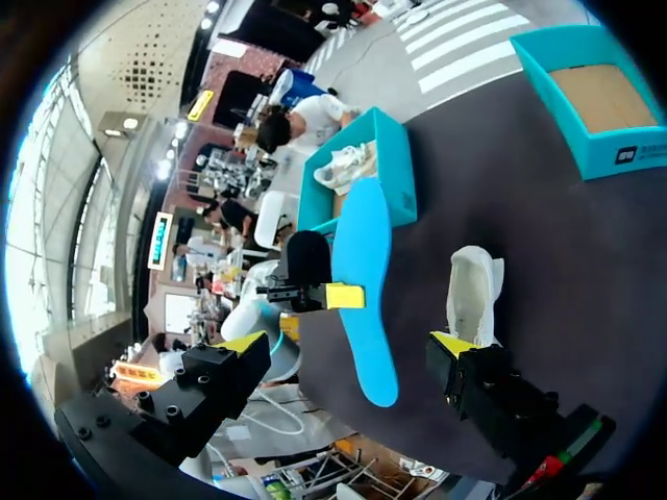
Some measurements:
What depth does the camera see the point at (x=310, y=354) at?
81.3 cm.
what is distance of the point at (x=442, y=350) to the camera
8.4 cm.
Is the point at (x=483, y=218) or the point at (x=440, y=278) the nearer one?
The point at (x=483, y=218).
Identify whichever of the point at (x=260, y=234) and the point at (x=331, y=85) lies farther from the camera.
The point at (x=331, y=85).
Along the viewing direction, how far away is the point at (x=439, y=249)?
46.0 cm.
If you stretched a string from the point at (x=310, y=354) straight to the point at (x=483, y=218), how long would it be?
76.9 cm.
